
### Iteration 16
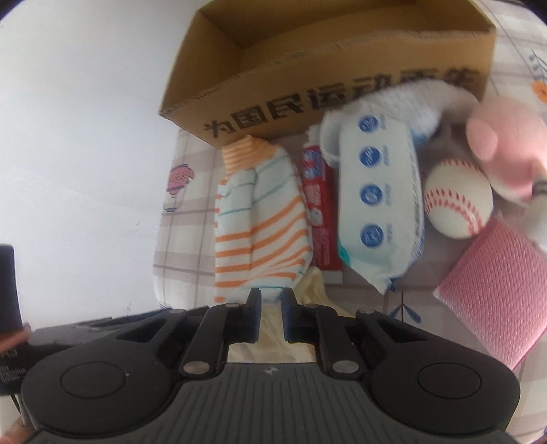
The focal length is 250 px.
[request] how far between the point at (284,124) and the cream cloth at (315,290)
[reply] My estimate is 16.1 cm.

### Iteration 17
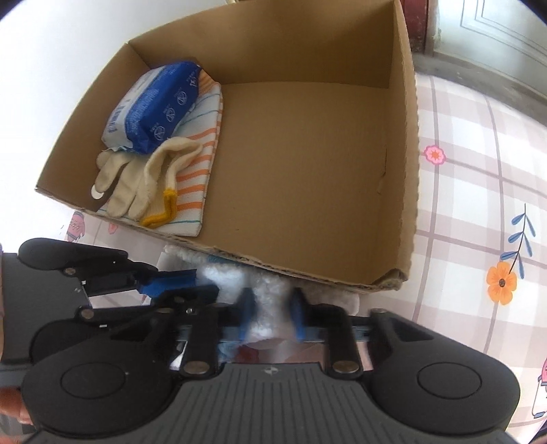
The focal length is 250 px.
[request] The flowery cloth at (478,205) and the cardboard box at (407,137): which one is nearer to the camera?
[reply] The cardboard box sits closer.
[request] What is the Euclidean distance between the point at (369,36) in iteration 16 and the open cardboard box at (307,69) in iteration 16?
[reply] Approximately 5.5 cm.
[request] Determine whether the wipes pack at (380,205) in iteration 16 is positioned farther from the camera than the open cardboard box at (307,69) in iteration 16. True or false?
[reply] false
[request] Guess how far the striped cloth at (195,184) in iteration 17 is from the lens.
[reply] Depth: 22.2 cm.
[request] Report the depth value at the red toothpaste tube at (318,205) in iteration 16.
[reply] 21.9 cm or so.
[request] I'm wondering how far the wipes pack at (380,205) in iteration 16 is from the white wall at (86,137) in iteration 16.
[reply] Estimated: 65.1 cm.
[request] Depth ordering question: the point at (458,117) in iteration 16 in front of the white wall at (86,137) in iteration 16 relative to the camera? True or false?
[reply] true
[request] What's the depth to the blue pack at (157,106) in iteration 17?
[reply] Maybe 21.0 cm.
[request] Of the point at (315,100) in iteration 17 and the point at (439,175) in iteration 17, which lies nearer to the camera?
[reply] The closer one is the point at (439,175) in iteration 17.
